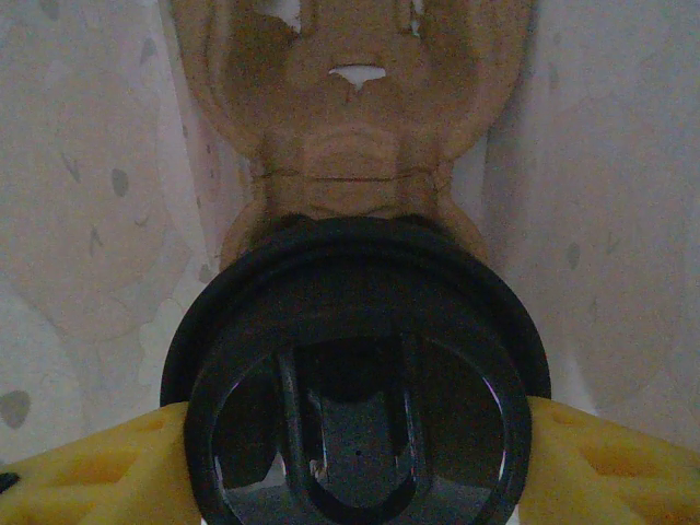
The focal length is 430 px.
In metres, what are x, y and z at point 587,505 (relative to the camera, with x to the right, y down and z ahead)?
(0.034, 0.035, 0.060)

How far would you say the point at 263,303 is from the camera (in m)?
0.081

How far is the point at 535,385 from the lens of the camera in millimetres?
94

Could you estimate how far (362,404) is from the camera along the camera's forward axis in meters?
0.076

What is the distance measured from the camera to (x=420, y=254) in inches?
3.43

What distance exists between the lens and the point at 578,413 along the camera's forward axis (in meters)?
0.082

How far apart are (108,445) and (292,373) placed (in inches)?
1.33

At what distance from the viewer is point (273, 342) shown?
73 mm

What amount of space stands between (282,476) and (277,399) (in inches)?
0.60

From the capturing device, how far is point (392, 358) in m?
0.075

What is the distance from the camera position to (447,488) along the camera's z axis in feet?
0.262

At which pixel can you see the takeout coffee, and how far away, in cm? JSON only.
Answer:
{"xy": [356, 383], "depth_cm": 7.6}

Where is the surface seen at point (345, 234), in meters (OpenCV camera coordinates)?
(-0.001, -0.006, 0.086)

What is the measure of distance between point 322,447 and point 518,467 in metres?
0.038

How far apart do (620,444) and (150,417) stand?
86mm

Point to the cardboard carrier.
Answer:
[356,121]

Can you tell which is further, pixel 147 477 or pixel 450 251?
pixel 450 251
